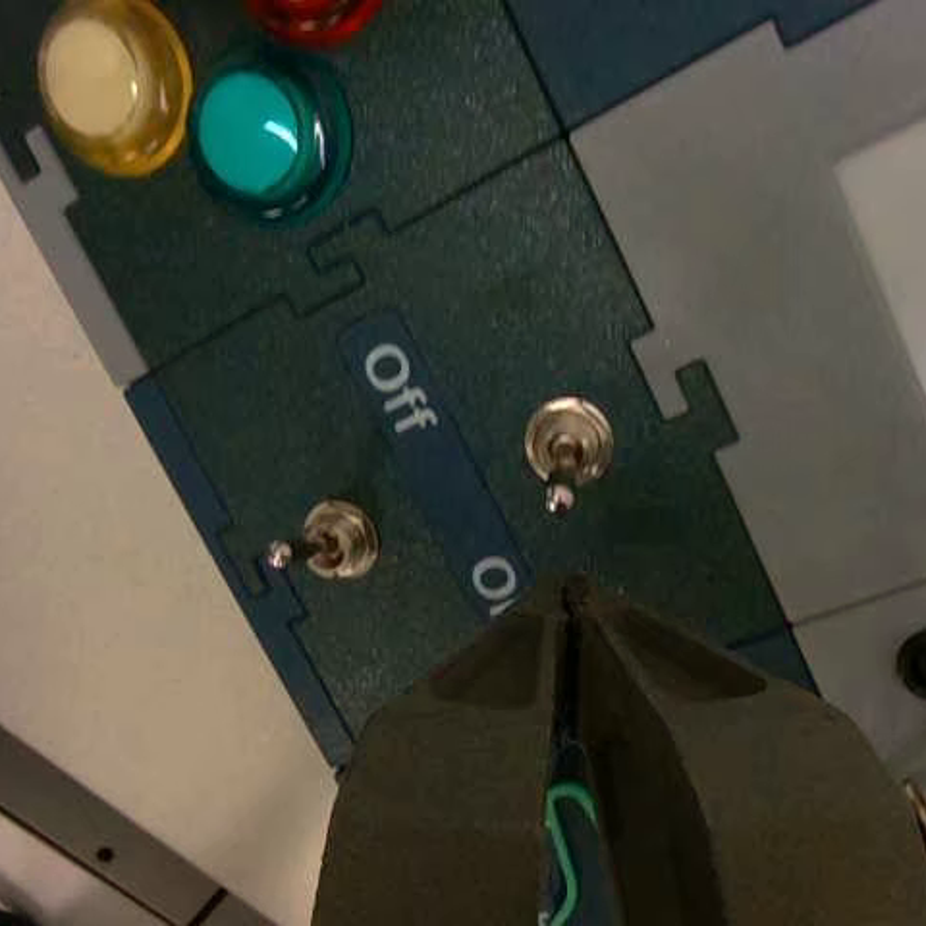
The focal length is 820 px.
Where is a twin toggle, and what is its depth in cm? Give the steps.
Pixel: (328, 544)
Edges: (318, 577), (335, 500)
Span in pixels = √((335 - 318)² + (577 - 500)²) = 79 px
True span ≈ 1.6 cm
Depth = focal length × true span / span in pixels = 820 × 1.6 / 79 = 16.6 cm
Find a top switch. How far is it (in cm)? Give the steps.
Pixel: (562, 446)
Edges: (550, 402), (587, 483)
Span in pixels = √((587 - 550)² + (483 - 402)²) = 89 px
True span ≈ 1.7 cm
Depth = focal length × true span / span in pixels = 820 × 1.7 / 89 = 15.7 cm
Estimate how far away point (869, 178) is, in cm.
13.4
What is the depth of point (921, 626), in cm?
15.0
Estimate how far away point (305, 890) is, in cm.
32.6
